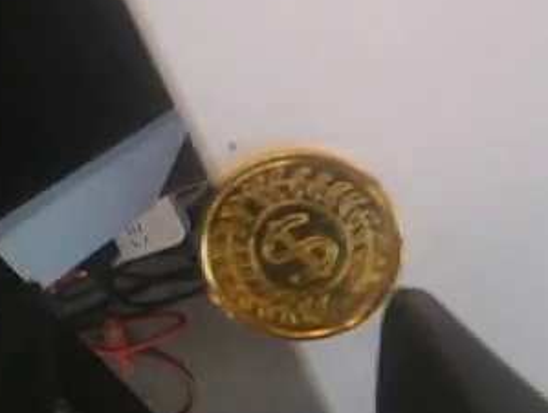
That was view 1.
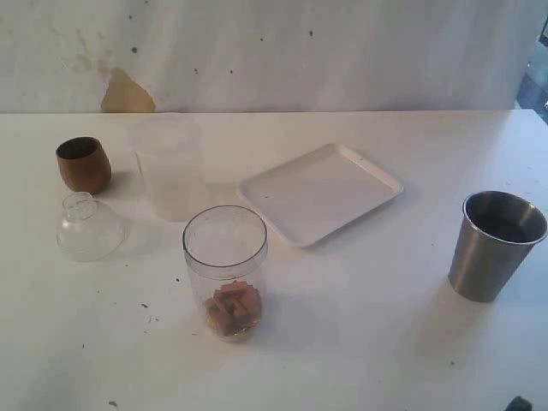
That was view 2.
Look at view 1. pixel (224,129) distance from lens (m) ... 0.149
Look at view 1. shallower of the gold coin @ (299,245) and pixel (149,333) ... gold coin @ (299,245)
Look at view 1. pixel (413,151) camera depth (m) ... 0.150
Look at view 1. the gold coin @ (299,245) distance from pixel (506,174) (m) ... 0.036
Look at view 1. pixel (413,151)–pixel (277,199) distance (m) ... 0.024
